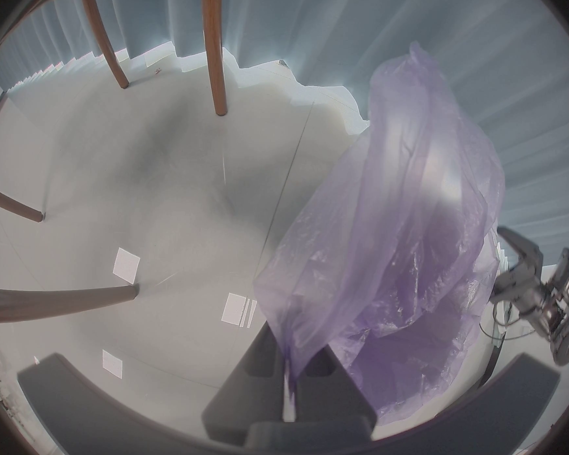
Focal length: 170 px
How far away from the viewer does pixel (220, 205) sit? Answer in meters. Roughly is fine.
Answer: 0.31
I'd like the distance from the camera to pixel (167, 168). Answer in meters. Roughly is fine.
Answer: 0.29
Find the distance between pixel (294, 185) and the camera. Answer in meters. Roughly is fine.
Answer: 0.35
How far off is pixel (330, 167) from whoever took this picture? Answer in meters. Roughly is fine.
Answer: 0.38
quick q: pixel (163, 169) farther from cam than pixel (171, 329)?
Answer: Yes
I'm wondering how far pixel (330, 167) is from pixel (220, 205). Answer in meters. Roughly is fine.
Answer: 0.26
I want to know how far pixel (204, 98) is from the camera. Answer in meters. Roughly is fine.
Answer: 0.33
